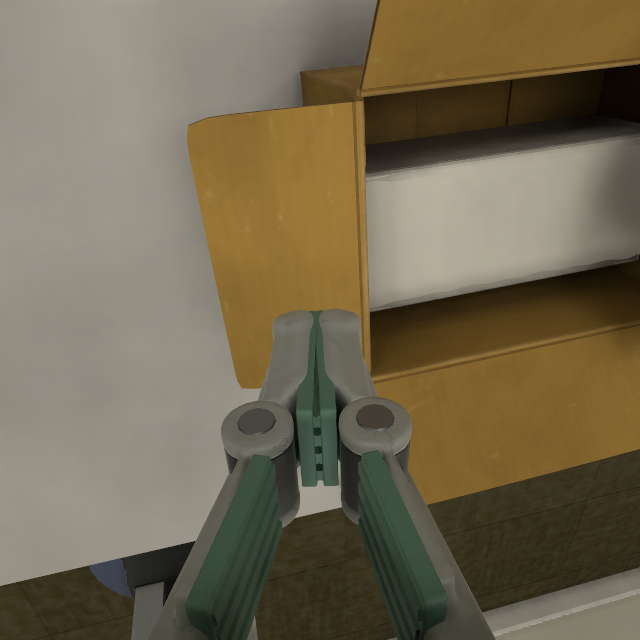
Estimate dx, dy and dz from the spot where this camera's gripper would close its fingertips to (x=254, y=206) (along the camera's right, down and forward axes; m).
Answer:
(-0.025, -0.058, 0.052)

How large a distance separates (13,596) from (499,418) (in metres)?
1.754

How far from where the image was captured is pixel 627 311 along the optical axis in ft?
0.880

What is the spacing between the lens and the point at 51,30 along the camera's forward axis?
224mm

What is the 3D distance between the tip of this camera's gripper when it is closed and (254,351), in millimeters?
91

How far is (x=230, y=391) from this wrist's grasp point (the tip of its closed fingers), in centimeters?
22.4

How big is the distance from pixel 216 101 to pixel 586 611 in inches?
107.17

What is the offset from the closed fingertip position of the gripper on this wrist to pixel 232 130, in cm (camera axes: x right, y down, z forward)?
(-3.1, -8.2, 3.8)

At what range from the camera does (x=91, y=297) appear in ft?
0.951

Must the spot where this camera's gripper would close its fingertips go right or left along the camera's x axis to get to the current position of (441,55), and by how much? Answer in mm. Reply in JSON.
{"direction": "right", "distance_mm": 41}

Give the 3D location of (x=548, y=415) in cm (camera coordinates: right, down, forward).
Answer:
(11.5, 4.8, 24.5)

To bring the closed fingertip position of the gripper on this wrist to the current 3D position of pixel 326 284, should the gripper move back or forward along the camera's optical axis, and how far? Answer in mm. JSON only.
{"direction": "forward", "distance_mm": 74}

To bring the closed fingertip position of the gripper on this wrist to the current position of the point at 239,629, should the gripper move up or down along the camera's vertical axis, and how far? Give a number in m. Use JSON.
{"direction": "down", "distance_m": 0.037}

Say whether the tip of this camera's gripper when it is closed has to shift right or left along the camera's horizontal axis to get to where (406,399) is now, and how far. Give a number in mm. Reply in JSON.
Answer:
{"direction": "right", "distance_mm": 43}

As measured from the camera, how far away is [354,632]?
79.59 inches

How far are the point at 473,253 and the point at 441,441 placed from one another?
99mm

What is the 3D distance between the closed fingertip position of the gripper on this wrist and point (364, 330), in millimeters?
92

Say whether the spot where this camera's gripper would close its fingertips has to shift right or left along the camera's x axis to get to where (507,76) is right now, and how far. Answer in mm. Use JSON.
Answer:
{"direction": "right", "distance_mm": 70}

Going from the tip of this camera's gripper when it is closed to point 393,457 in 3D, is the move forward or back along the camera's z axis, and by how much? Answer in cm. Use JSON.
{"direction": "back", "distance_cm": 4.4}

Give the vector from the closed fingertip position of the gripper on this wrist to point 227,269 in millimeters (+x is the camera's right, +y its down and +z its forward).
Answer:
(-37, -35, 63)
